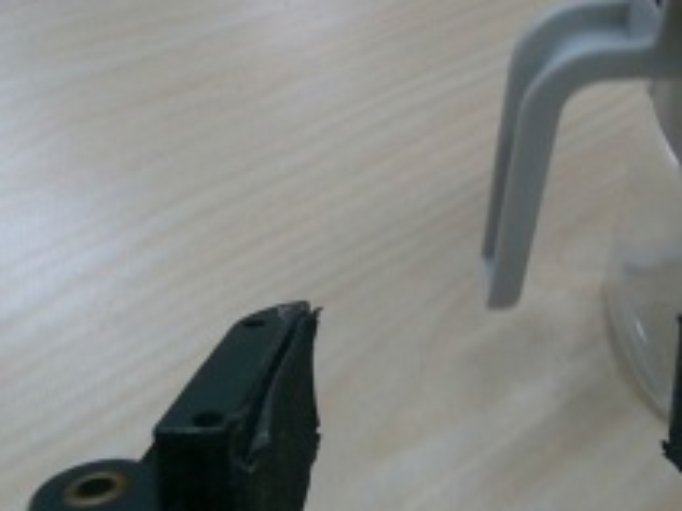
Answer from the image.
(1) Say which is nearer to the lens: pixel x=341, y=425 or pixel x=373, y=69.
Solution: Pixel x=341, y=425.
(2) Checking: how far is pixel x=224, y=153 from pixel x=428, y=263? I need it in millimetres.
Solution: 99 mm.
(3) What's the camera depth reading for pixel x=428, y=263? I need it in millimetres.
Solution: 216 mm.
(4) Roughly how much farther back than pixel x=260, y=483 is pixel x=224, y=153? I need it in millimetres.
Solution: 200 mm.
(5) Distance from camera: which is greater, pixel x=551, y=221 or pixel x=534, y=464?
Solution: Pixel x=551, y=221.
